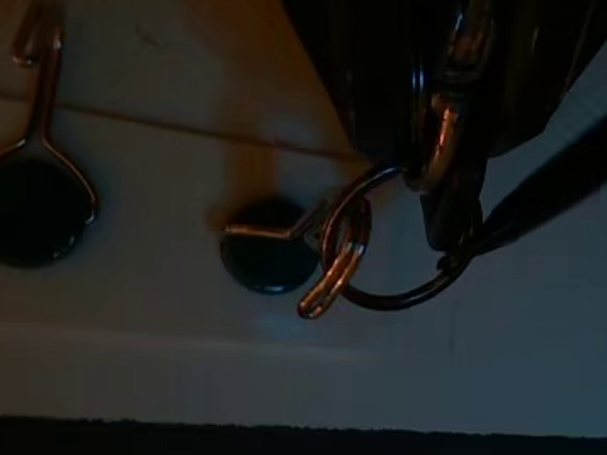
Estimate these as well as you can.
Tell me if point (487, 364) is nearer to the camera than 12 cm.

no

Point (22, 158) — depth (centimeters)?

approximately 13.6 cm

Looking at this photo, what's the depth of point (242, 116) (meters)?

approximately 0.144 m

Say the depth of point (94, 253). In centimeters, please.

approximately 14.5 cm

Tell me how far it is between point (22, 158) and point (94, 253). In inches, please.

approximately 0.9 in

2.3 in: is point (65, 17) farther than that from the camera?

yes

